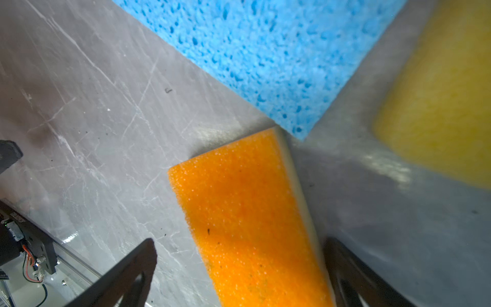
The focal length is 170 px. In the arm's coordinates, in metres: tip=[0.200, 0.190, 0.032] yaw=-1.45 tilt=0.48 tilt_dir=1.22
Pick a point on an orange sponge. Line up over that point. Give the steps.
Orange sponge: at (236, 187)
Going straight down, the gripper lands at: (239, 244)
Error right in the picture ≈ -0.002 m
Error up in the picture ≈ 0.031 m
Picture right, in the arm's axes = (cos(yaw), sin(yaw)) = (cos(-1.45), sin(-1.45)) = (0.121, -0.993)
Picture up, in the arm's axes = (-sin(yaw), cos(yaw)) = (0.993, 0.121)
Move = error right × picture right + error up × picture up = -0.002 × (0.121, -0.993) + 0.031 × (0.993, 0.121) = (0.031, 0.006) m
Goal = tip + move = (0.200, 0.190) + (0.031, 0.006) = (0.231, 0.196) m
Length of the move = √(0.031² + 0.006²) = 0.032 m
Already lined up (within 0.02 m)? 0.032 ≥ 0.02, so no
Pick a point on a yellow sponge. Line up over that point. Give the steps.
Yellow sponge: at (433, 120)
Going straight down, the gripper lands at: (239, 244)
Error right in the picture ≈ 0.065 m
Error up in the picture ≈ 0.067 m
Picture right, in the arm's axes = (cos(yaw), sin(yaw)) = (cos(-1.45), sin(-1.45)) = (0.121, -0.993)
Picture up, in the arm's axes = (-sin(yaw), cos(yaw)) = (0.993, 0.121)
Move = error right × picture right + error up × picture up = 0.065 × (0.121, -0.993) + 0.067 × (0.993, 0.121) = (0.074, -0.056) m
Goal = tip + move = (0.200, 0.190) + (0.074, -0.056) = (0.274, 0.134) m
Length of the move = √(0.074² + (-0.056)²) = 0.093 m
Already lined up (within 0.02 m)? 0.093 ≥ 0.02, so no
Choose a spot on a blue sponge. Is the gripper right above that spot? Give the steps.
Blue sponge: at (285, 51)
Going straight down, the gripper lands at: (239, 244)
Error right in the picture ≈ 0.019 m
Error up in the picture ≈ 0.089 m
Picture right, in the arm's axes = (cos(yaw), sin(yaw)) = (cos(-1.45), sin(-1.45)) = (0.121, -0.993)
Picture up, in the arm's axes = (-sin(yaw), cos(yaw)) = (0.993, 0.121)
Move = error right × picture right + error up × picture up = 0.019 × (0.121, -0.993) + 0.089 × (0.993, 0.121) = (0.091, -0.008) m
Goal = tip + move = (0.200, 0.190) + (0.091, -0.008) = (0.291, 0.182) m
Length of the move = √(0.091² + (-0.008)²) = 0.091 m
Lined up (within 0.02 m)? 0.091 ≥ 0.02, so no
